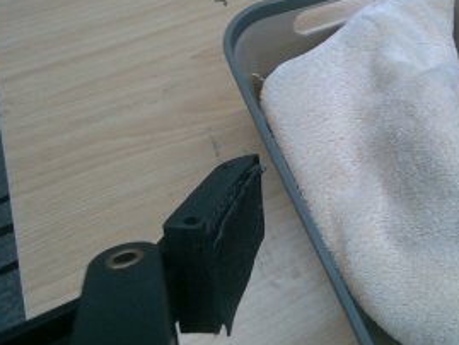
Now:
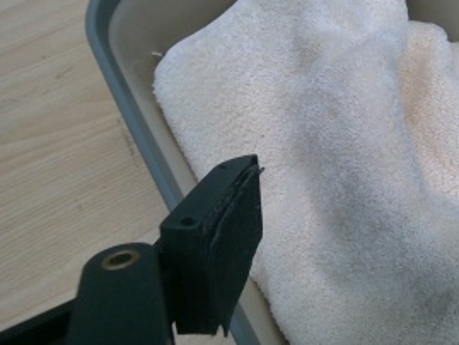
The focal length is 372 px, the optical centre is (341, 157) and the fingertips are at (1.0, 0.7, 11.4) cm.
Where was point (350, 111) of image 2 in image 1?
[425, 112]
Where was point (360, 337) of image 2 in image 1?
[426, 288]
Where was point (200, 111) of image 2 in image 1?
[299, 112]
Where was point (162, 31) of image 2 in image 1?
[265, 58]
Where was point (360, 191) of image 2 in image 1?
[432, 167]
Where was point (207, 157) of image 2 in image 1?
[301, 147]
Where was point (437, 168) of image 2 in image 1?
out of view
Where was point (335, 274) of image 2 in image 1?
[404, 239]
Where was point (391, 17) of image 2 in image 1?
[446, 59]
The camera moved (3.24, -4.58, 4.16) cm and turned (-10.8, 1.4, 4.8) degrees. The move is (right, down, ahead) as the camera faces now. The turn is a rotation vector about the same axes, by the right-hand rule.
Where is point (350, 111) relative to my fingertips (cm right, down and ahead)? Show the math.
In image 1: (425, 112)
Lens distortion: small
With the camera's turn undone = (425, 112) rotated by (10.8, -1.4, -4.8) degrees = (412, 32)
Shift in y = 32 - 111 = -79 px
Pixels from centre = 32 - 157 = -125 px
Depth = (focal length · move down - pixels from centre · move ahead) / shift = (372 · (-4.58) - (-125) · 4.16) / (-79) = (-1703.76 - (-520)) / (-79) = -1183.76 / (-79) = 15.0 cm
Right of the camera = (x - centre x) · depth / focal length = (350 - 341) · 15.0 / 372 = 0.4 cm
Down from the camera = (y - centre y) · depth / focal length = (111 - 157) · 15.0 / 372 = -1.9 cm
From the fingertips = (right, down, depth) - fingertips = (0.4, -1.9, 15.0) - (1.0, 0.7, 11.4) = (-0.6, -2.6, 3.6) cm
Is that point where the fingertips would close? no
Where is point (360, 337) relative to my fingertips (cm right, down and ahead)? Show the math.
In image 1: (426, 288)
Lens distortion: small
With the camera's turn undone = (426, 288) rotated by (10.8, -1.4, -4.8) degrees = (420, 206)
Shift in y = 206 - 337 = -131 px
Pixels from centre = 206 - 157 = 49 px
Depth = (focal length · move down - pixels from centre · move ahead) / shift = (372 · (-4.58) - 49 · 4.16) / (-131) = (-1703.76 - 203.84) / (-131) = -1907.6 / (-131) = 14.6 cm
Right of the camera = (x - centre x) · depth / focal length = (360 - 341) · 14.6 / 372 = 0.7 cm
Down from the camera = (y - centre y) · depth / focal length = (337 - 157) · 14.6 / 372 = 7.1 cm
From the fingertips = (right, down, depth) - fingertips = (0.7, 7.1, 14.6) - (1.0, 0.7, 11.4) = (-0.3, 6.4, 3.2) cm
Is that point where the fingertips would close? no
